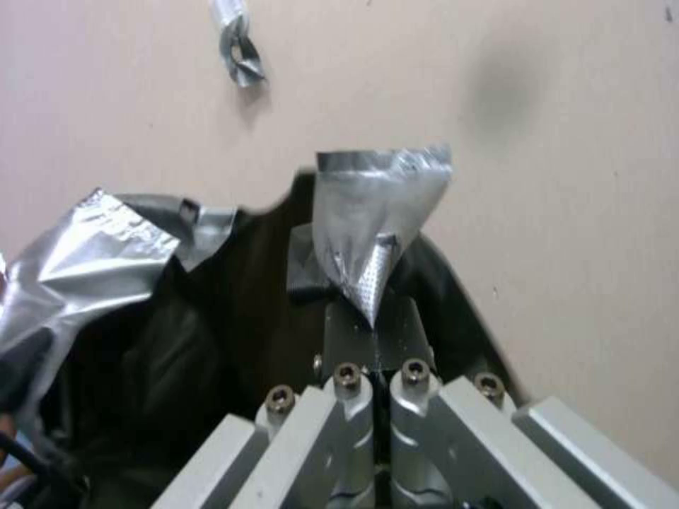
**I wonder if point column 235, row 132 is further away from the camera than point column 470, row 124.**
Yes

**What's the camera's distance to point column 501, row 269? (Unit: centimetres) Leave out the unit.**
43.6

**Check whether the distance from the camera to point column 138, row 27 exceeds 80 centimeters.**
No

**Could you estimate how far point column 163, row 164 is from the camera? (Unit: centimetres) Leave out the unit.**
51.7

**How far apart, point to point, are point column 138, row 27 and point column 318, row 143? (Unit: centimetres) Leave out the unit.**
29.1

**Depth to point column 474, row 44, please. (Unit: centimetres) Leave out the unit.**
39.6

